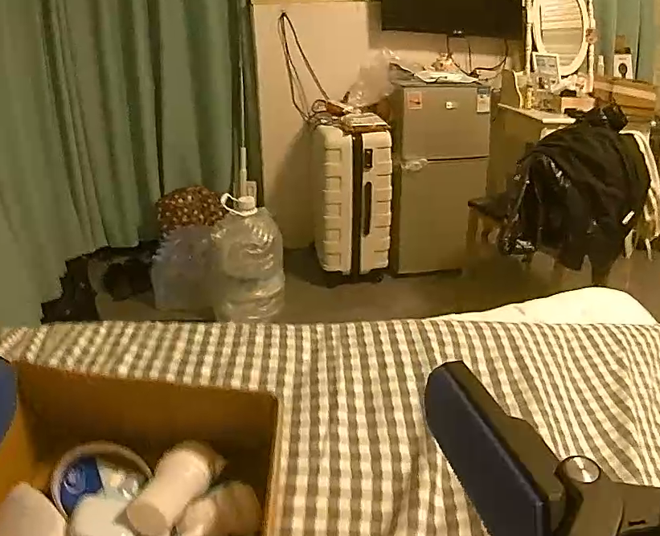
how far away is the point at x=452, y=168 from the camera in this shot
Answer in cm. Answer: Estimated at 189.5 centimetres.
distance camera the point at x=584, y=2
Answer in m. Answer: Close to 1.985 metres.
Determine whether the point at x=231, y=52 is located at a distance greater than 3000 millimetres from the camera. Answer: No.
